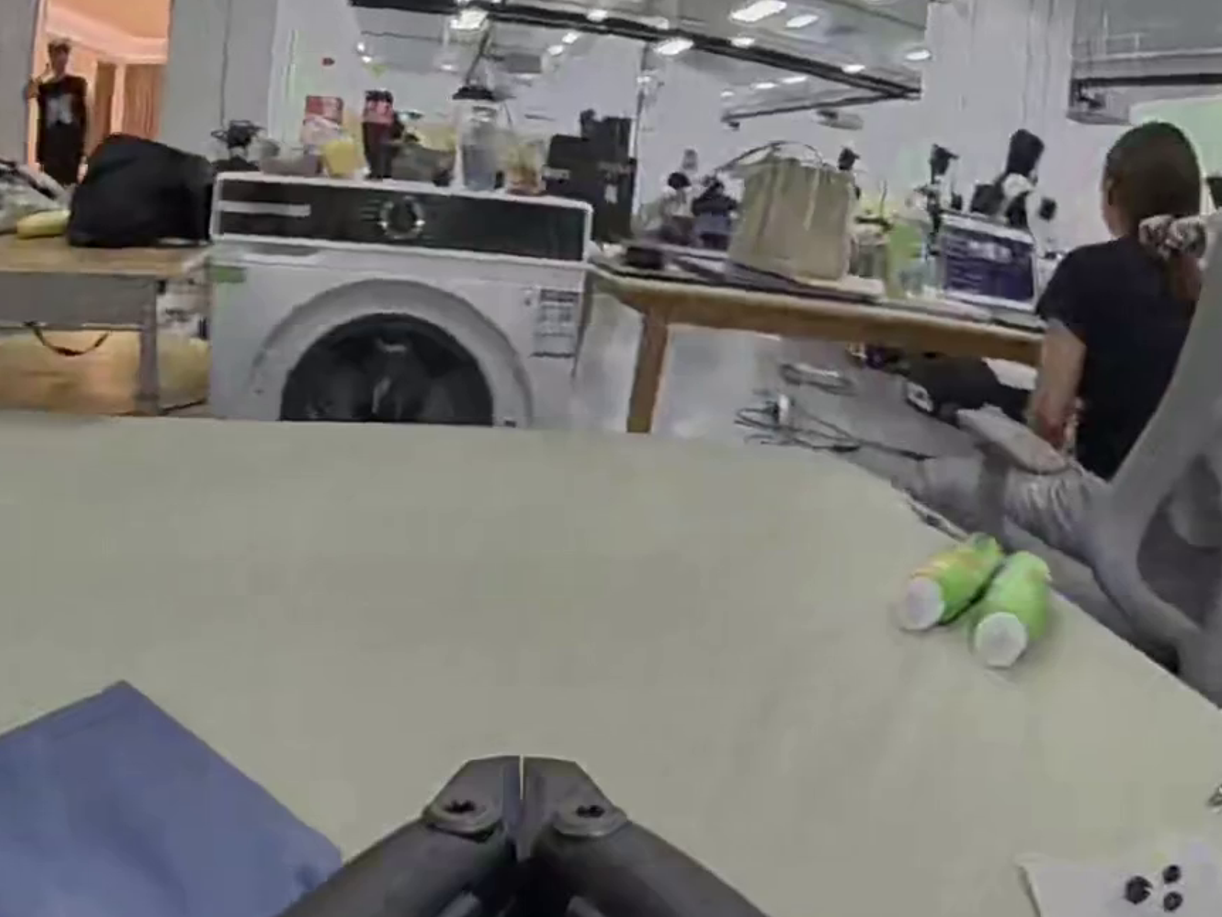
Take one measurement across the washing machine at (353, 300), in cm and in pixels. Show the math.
True span ≈ 58.7 cm
Edges: (208, 293), (584, 313)
Span in the image = sqrt((584 - 208)^2 + (313 - 293)^2) = 377 px
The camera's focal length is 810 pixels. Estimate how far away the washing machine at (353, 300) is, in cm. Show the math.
Depth = focal length * true span / span in the image = 810 * 58.7 / 377 = 126.1 cm
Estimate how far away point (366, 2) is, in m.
7.096
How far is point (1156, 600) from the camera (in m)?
0.823
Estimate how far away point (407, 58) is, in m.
7.338
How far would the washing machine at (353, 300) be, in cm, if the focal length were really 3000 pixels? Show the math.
Depth = focal length * true span / span in the image = 3000 * 58.7 / 377 = 467.1 cm
